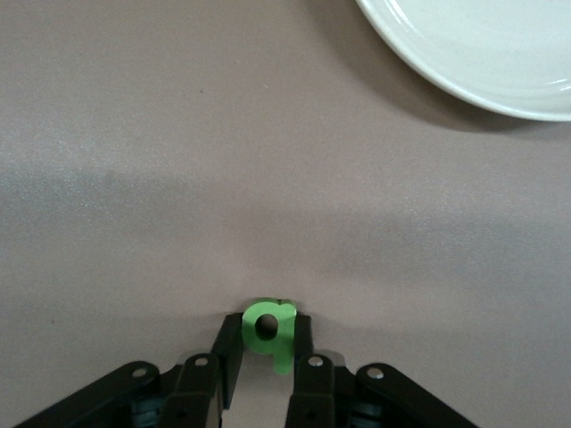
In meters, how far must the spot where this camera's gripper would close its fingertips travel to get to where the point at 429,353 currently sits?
0.078

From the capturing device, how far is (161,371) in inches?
6.19

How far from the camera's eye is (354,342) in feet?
0.532

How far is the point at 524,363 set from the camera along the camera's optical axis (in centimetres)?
16.9

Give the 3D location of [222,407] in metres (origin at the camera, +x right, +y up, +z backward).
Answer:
(-0.024, -0.069, -0.124)

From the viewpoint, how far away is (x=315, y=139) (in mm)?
157

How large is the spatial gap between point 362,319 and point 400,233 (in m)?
0.044

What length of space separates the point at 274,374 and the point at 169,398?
0.253 ft

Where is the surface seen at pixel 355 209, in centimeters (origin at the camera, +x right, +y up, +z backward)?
(3.1, 0.4, -15.9)

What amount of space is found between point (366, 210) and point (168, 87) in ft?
0.343

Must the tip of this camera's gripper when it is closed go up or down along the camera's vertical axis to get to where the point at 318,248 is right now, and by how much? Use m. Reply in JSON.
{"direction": "up", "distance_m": 0.048}

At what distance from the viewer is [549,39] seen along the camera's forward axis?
158 mm

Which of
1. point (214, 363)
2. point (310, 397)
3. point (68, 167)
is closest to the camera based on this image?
point (310, 397)

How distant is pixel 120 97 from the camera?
0.495 ft

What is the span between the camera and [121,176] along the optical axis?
0.152 meters

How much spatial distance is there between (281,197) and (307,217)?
0.015 meters

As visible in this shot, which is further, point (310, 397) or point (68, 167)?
point (68, 167)

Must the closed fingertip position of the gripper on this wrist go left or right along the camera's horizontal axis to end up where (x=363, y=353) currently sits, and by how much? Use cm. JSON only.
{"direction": "right", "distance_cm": 4.6}

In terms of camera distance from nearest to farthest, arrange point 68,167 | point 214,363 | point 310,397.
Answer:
point 310,397
point 214,363
point 68,167

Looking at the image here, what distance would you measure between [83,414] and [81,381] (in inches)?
3.12

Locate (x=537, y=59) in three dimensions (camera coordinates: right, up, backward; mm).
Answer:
(114, 73, -157)

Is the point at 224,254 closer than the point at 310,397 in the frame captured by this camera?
No

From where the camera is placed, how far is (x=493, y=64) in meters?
0.155

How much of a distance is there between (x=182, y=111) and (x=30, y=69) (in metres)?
0.067

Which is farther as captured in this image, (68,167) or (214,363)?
(68,167)

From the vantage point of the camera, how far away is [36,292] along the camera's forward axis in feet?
0.500

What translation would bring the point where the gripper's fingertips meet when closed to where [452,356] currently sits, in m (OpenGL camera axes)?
(0.090, -0.005, -0.002)
